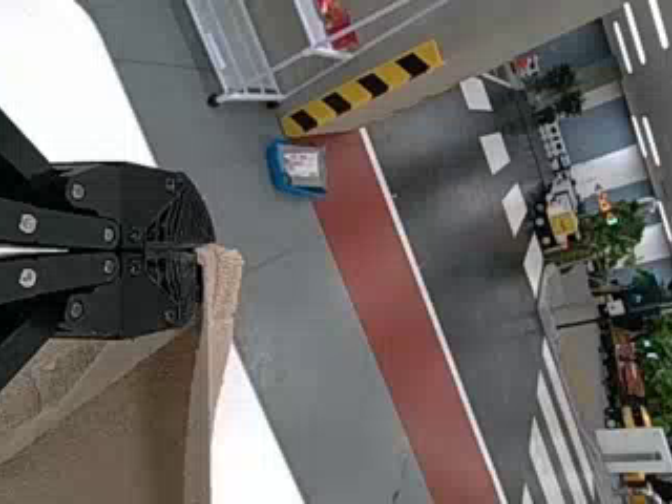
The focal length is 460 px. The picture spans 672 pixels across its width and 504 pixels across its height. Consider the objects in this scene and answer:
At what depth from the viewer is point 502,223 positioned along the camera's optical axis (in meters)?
5.903

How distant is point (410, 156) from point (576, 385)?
17.303 feet

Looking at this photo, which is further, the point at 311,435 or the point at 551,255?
the point at 551,255

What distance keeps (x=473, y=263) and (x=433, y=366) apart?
164.7 cm

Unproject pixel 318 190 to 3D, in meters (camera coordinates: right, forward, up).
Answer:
(-0.079, 2.130, 0.288)

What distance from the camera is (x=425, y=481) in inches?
93.16

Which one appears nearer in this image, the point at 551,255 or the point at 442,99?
the point at 442,99

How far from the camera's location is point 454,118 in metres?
5.263

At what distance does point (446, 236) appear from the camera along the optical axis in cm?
377.0

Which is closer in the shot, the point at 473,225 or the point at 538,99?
the point at 473,225

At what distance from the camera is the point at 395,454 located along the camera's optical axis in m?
2.193

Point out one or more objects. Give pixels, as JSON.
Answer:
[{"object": "towel", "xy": [133, 431]}]

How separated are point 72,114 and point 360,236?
6.980 ft

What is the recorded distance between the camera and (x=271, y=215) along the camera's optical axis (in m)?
1.926

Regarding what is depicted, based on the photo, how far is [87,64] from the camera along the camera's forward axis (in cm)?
45.1

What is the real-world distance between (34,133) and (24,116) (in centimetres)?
1.5

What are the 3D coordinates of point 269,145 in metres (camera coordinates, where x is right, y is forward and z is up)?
(-0.289, 2.037, 0.470)

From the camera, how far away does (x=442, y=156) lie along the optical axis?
436.1cm
